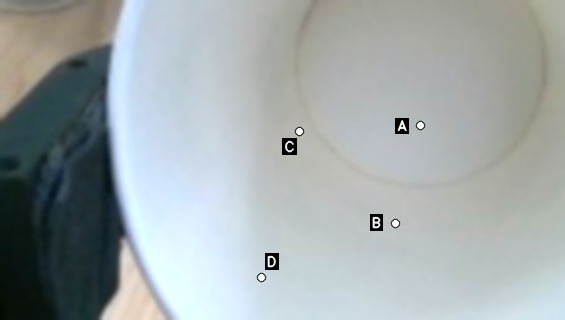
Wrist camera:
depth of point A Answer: It's roughly 5.2 inches from the lens.
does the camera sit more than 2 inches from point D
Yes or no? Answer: Yes.
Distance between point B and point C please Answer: Best guess: 1.1 inches.
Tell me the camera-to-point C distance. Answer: Its depth is about 5.2 inches.
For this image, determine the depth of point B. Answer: Looks like 4.6 inches.
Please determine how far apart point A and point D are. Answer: ~2.1 inches
